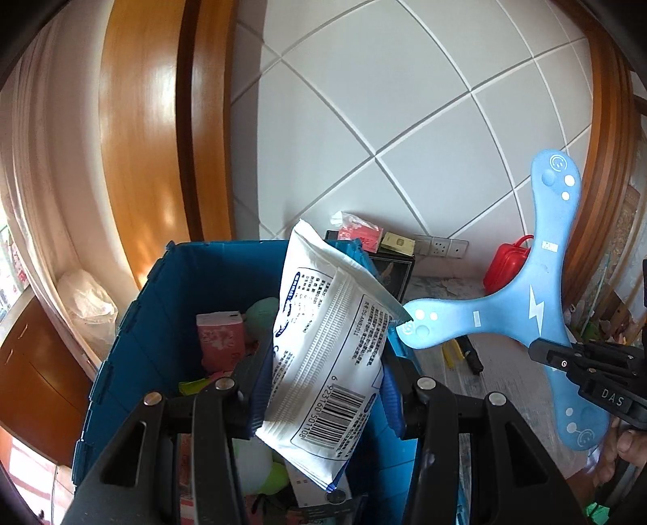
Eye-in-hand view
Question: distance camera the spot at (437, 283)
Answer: 0.924 m

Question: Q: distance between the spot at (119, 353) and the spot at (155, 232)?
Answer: 0.523 m

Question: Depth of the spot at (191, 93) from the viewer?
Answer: 0.452 m

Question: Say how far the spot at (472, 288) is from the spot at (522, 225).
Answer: 0.382 m

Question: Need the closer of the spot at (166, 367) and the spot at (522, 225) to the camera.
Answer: the spot at (166, 367)

